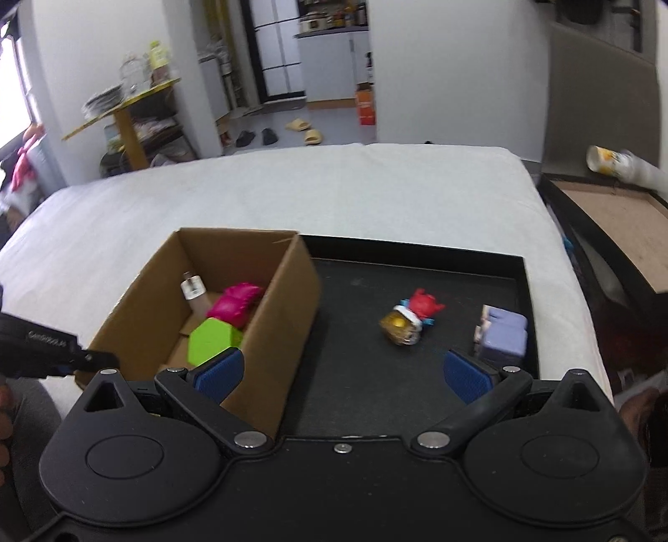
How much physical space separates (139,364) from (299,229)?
277 millimetres

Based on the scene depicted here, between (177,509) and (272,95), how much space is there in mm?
3460

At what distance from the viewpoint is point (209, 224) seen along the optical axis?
48.2 centimetres

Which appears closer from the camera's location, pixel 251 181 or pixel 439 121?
pixel 251 181

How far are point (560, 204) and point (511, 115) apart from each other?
3.481 feet

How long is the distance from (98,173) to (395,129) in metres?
1.662

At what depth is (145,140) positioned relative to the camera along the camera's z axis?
123.3 cm

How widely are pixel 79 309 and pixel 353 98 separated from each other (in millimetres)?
2502

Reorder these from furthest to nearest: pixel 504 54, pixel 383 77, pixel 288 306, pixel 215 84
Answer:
pixel 215 84
pixel 383 77
pixel 504 54
pixel 288 306

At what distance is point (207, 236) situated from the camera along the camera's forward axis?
0.286 meters

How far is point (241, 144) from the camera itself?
194.2 cm

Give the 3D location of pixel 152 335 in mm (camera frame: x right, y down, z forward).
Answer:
(-192, 59, 267)

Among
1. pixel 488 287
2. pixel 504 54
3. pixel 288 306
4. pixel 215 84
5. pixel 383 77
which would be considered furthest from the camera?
pixel 215 84

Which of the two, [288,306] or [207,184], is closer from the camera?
[288,306]

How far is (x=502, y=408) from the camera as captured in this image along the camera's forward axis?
66mm

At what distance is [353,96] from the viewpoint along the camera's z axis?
227.5cm

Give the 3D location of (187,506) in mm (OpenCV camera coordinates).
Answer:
(-25, 37, 35)

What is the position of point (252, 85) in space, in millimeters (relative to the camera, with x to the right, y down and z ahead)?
(-939, -1976, 2693)

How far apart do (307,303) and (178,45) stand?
1856 mm

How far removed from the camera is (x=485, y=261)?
0.311 meters

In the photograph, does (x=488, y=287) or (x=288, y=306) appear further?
(x=488, y=287)

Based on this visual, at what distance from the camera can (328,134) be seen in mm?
1878

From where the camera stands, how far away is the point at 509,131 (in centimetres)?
122.8
